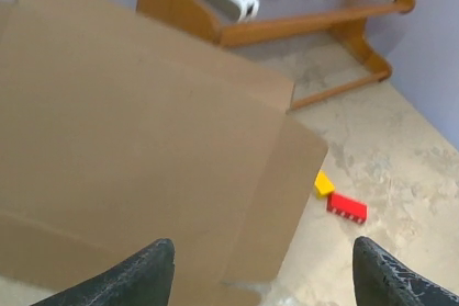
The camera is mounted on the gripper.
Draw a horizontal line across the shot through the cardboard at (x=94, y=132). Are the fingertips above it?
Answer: Nope.
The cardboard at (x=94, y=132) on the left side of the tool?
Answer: yep
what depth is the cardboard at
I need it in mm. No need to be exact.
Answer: Roughly 381 mm.
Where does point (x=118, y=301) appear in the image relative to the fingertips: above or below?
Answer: Below.
